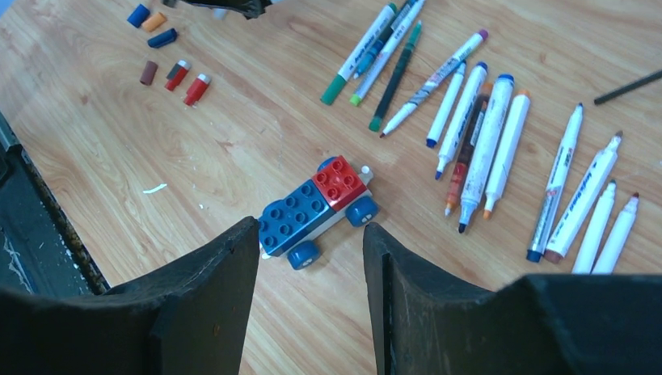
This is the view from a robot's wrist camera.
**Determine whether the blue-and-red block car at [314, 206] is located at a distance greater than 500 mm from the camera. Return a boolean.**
False

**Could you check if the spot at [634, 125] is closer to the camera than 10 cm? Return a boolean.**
False

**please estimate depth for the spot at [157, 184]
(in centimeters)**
39.4 cm.

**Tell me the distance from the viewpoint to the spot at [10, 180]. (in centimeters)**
47.7 cm.

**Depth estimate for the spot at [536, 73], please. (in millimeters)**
296 mm.

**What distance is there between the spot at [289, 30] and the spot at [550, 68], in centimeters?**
26.5 cm.

